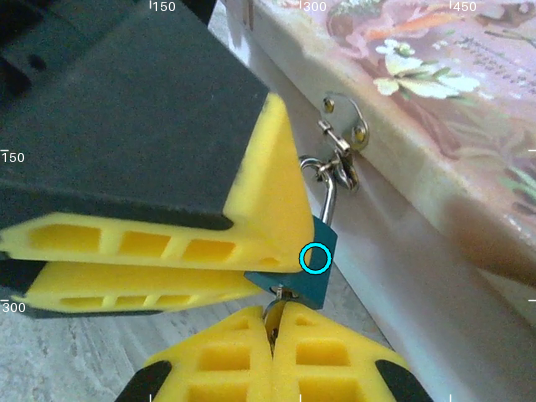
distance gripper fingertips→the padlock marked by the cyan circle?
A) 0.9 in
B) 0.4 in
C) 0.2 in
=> A
